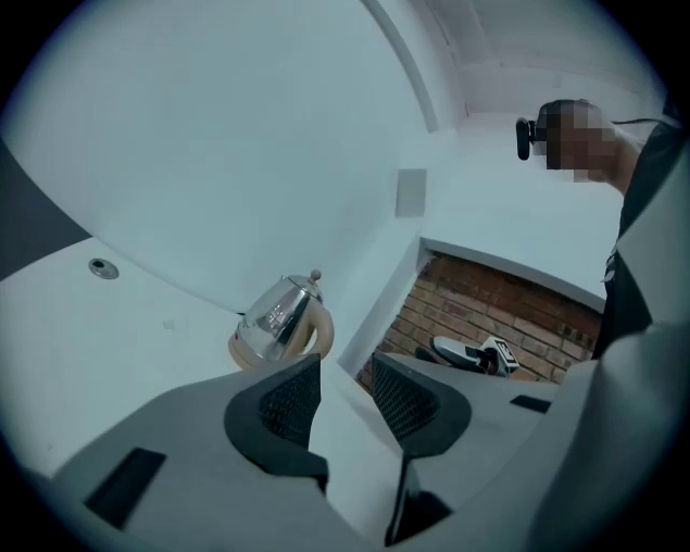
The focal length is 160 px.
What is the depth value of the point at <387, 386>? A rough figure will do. about 8 centimetres
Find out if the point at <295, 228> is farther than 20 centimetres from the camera yep
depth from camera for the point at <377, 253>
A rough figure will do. about 68 centimetres
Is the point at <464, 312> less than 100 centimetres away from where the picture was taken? yep
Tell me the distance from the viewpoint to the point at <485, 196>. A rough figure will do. about 56 centimetres
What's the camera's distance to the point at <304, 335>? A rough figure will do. about 27 centimetres
